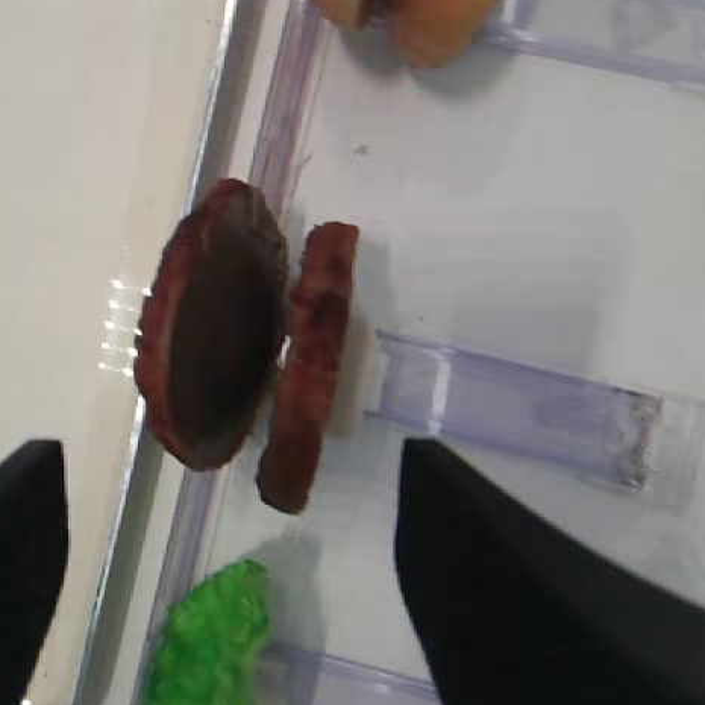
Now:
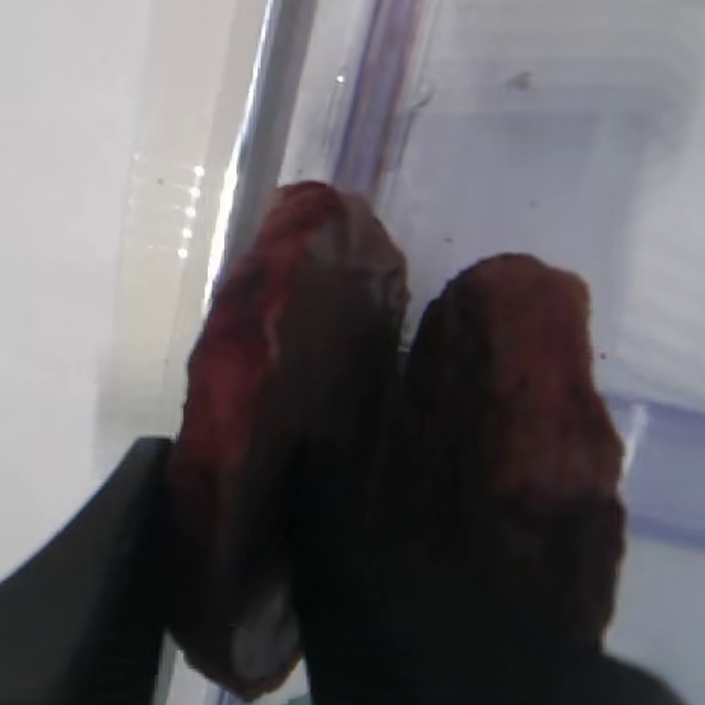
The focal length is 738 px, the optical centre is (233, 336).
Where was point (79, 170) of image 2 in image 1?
[100, 194]
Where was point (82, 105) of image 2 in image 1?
[105, 156]
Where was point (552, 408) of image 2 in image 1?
[319, 263]
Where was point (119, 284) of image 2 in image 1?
[120, 264]
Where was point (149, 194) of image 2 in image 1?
[142, 209]
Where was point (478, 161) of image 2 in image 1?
[339, 194]
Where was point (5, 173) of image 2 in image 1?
[55, 195]
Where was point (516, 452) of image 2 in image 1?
[299, 279]
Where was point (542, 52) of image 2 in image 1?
[373, 132]
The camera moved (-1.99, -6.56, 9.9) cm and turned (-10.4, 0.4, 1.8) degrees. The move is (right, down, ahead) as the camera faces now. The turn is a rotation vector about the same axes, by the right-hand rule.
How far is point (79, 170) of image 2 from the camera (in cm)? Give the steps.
Same point in image 1: (100, 194)
Lens distortion: small
Corrected for the turn = (100, 194) rotated by (10.4, -0.4, -1.8) degrees = (81, 53)
Parallax in y = 53 − 170 = -117 px
Pixels from centre = 53 − 336 = -283 px
Depth = (focal length × move down − pixels from centre × move ahead) / parallax = (738 × (-6.56) − (-283) × 9.9) / (-117) = (-4841.28 − (-2801.7)) / (-117) = -2039.58 / (-117) = 17.4 cm
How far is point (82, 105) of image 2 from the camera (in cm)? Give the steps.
Same point in image 1: (105, 156)
Lens distortion: small
Corrected for the turn = (105, 156) rotated by (10.4, -0.4, -1.8) degrees = (83, 10)
Parallax in y = 10 − 105 = -95 px
Pixels from centre = 10 − 336 = -326 px
Depth = (focal length × move down − pixels from centre × move ahead) / parallax = (738 × (-6.56) − (-326) × 9.9) / (-95) = (-4841.28 − (-3227.4)) / (-95) = -1613.88 / (-95) = 17.0 cm
